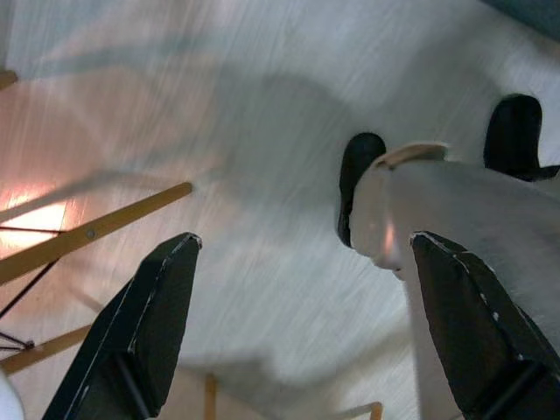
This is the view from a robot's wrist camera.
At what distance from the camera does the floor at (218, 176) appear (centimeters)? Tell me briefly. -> Estimated at 63.6 cm.
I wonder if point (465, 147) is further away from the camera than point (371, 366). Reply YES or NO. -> NO
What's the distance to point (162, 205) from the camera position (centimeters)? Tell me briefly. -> Depth: 57.1 cm.
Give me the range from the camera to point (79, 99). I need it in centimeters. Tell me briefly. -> Somewhere near 61.9 cm.
